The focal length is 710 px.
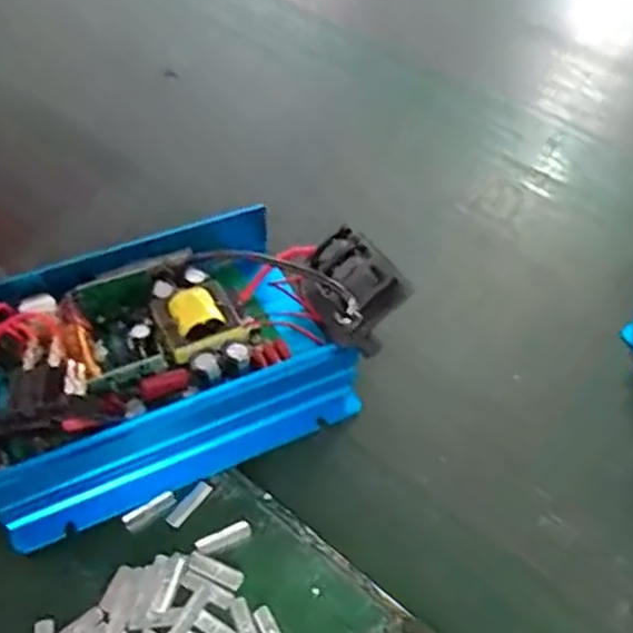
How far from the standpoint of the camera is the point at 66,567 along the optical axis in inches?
15.49

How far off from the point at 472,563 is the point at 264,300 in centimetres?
26.7

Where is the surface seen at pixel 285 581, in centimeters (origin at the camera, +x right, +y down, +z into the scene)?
(-1.7, 14.5, 38.2)

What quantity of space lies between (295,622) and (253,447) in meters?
0.112

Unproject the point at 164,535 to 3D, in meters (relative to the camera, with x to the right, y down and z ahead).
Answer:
(-0.086, 0.125, 0.401)

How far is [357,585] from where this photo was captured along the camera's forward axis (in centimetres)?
38.1

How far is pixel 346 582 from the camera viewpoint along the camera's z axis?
382 millimetres

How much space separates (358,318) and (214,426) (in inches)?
4.18

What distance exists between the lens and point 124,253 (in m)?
0.477

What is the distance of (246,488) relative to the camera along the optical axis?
42.2 cm

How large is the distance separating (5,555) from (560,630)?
0.392m

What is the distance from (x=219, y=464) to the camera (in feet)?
1.437

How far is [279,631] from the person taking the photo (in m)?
0.367

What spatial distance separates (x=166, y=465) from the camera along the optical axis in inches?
16.46

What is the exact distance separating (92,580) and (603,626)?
1.209 ft

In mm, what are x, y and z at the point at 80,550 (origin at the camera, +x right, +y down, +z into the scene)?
(-131, 132, 399)

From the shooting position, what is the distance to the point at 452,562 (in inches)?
22.05
